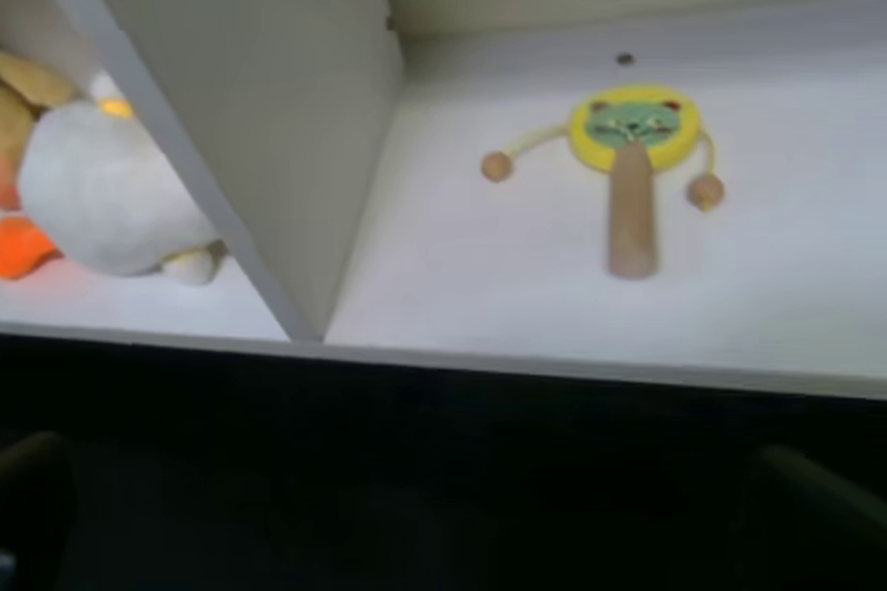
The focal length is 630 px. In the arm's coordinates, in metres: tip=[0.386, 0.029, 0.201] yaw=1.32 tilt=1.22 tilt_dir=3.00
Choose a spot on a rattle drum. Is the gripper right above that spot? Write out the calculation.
Rattle drum: at (635, 146)
Going straight down, the gripper lands: below the image
Error right in the image ≈ 0.079 m
Error up in the image ≈ 0.158 m
Image right, in the arm's axes = (cos(yaw), sin(yaw)) = (cos(1.32), sin(1.32)) = (0.248, 0.969)
Image up, in the arm's axes = (-sin(yaw), cos(yaw)) = (-0.969, 0.248)
Move = error right × image right + error up × image up = 0.079 × (0.248, 0.969) + 0.158 × (-0.969, 0.248) = (-0.134, 0.116) m
Target = tip + move = (0.386, 0.029) + (-0.134, 0.116) = (0.252, 0.145) m
Distance to move = √((-0.134)² + 0.116²) = 0.177 m
Lined up (within 0.02 m)? 0.177 ≥ 0.02, so no
